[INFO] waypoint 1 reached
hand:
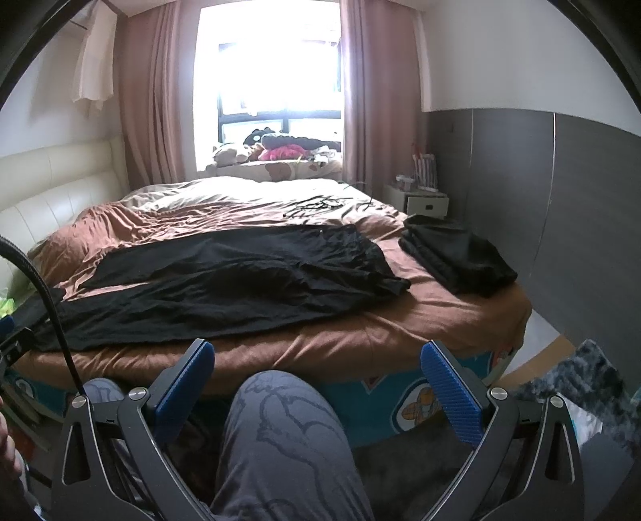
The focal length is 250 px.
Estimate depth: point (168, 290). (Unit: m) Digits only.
0.382
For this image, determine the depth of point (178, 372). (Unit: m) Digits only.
0.082
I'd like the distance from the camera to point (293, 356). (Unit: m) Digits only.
0.280
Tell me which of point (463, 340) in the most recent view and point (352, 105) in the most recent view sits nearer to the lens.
point (463, 340) in the most recent view
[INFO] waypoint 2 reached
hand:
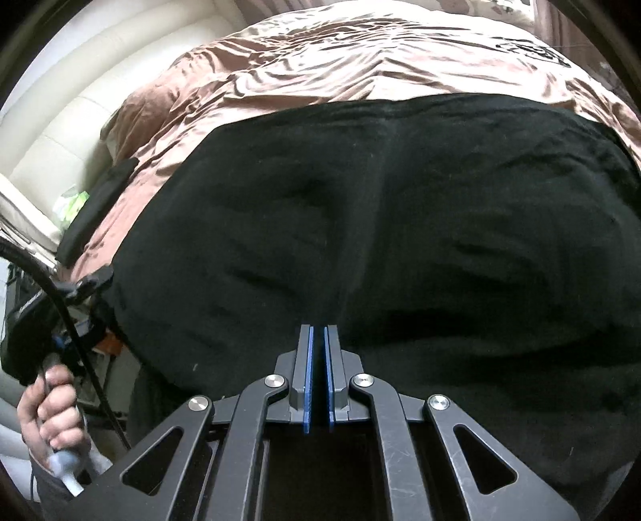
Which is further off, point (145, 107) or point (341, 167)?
point (145, 107)
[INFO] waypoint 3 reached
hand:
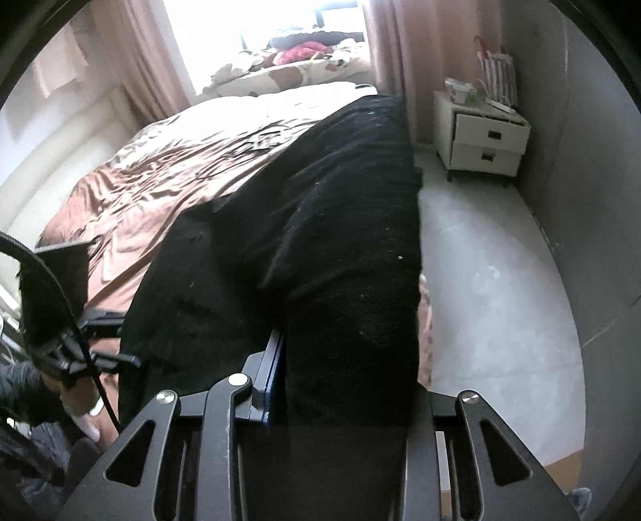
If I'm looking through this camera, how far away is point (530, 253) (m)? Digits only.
0.709
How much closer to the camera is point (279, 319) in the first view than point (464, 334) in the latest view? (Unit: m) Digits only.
0.295
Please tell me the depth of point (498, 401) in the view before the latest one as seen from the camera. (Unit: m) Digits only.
0.096
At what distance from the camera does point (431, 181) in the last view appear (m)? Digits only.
1.031
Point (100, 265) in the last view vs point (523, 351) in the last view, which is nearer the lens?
point (100, 265) in the last view
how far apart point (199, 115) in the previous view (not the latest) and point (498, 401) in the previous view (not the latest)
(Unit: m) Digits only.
0.655
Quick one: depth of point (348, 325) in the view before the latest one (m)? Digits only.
0.142
